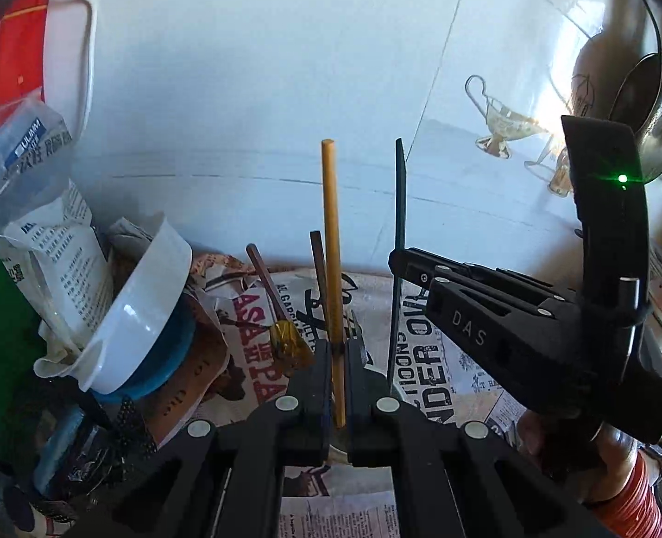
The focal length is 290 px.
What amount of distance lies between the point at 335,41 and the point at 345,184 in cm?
15.0

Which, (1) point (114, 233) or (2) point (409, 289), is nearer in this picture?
(1) point (114, 233)

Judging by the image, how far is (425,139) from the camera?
0.258m

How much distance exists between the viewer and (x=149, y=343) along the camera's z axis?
178 mm

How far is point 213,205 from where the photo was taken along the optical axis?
29.5 centimetres

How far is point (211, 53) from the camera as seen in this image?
0.589ft

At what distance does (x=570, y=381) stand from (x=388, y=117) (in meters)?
0.256

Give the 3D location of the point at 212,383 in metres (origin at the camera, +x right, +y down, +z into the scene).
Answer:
(-0.135, 0.130, 0.286)

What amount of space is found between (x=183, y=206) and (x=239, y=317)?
0.158m

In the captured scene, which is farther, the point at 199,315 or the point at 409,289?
the point at 409,289

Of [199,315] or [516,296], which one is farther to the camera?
[199,315]

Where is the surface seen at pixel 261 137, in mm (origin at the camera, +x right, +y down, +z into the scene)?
(-67, -126, 248)

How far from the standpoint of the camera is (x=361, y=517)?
20.7cm

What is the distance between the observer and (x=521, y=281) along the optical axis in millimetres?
140

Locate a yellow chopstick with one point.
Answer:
(330,238)

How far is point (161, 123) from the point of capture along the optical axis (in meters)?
0.218

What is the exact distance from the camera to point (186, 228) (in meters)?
0.311

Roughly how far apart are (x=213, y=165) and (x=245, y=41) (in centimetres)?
13.1
